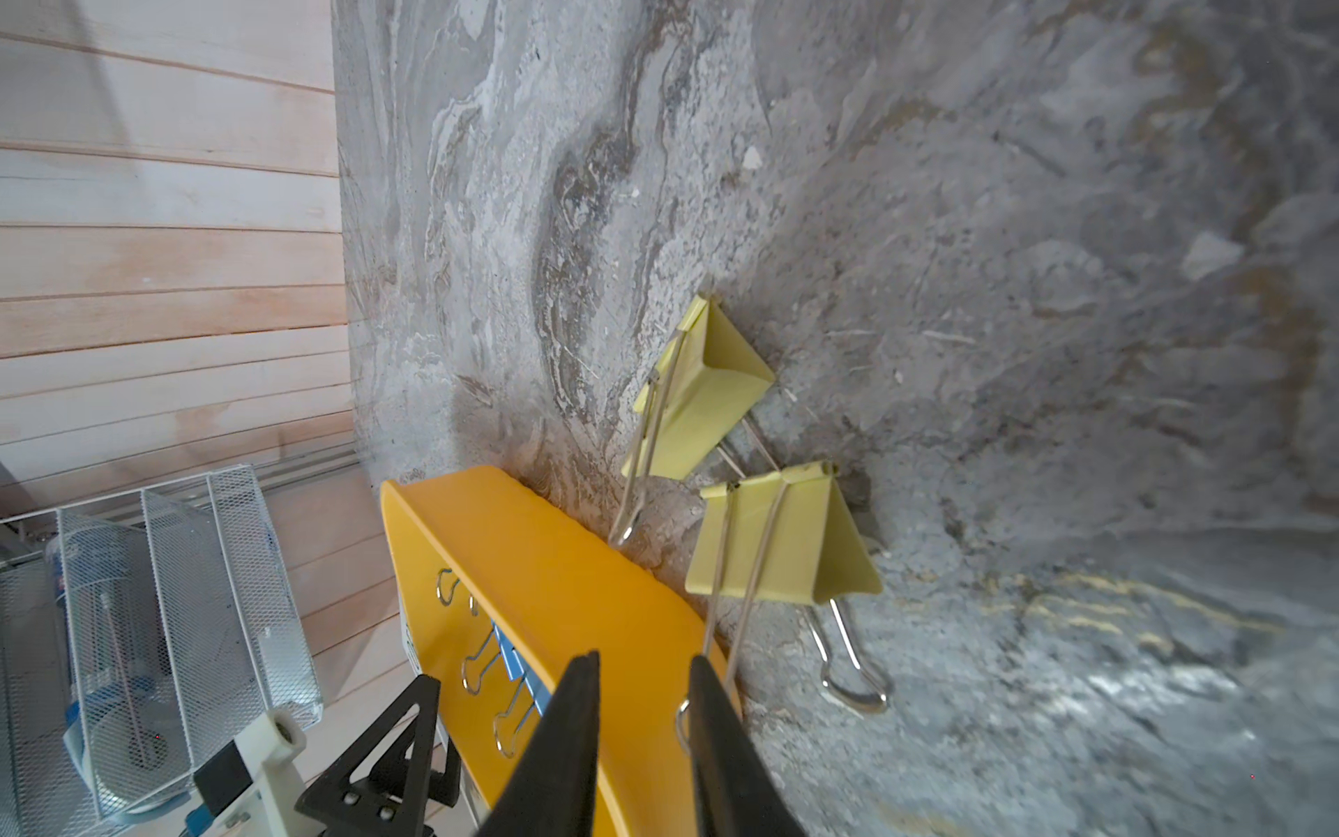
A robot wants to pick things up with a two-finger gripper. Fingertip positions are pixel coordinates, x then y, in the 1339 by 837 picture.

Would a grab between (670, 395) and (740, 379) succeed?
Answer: No

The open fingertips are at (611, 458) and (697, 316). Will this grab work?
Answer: No

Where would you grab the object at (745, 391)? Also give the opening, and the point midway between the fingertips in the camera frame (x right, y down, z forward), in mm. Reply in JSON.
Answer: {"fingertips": [[625, 406], [822, 358]], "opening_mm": 82, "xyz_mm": [19, -7, 146]}

